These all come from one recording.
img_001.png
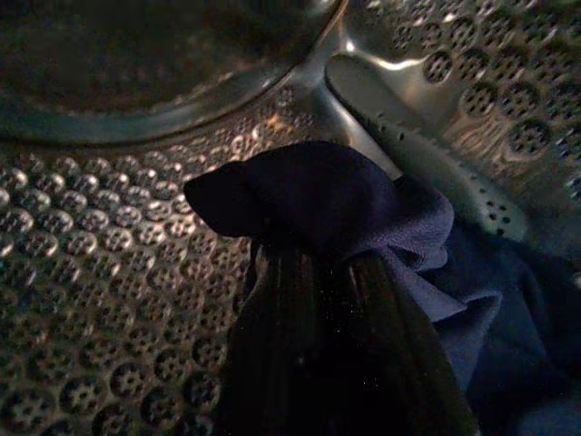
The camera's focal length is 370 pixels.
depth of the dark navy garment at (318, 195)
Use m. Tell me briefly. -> Maybe 0.086 meters.
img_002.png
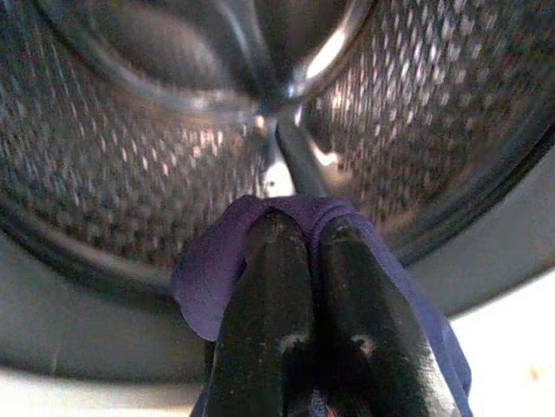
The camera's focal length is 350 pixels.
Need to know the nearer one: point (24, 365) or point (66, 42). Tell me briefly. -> Point (24, 365) is closer to the camera.
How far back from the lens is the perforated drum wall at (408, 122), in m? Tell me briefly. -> 0.364 meters from the camera.
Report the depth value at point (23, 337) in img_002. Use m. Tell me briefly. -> About 0.183 meters.
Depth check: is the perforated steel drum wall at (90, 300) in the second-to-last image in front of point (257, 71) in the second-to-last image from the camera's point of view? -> yes
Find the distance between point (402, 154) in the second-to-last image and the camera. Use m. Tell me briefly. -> Roughly 0.309 meters from the viewpoint.
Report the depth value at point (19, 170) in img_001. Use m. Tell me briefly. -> Looks like 0.349 meters.
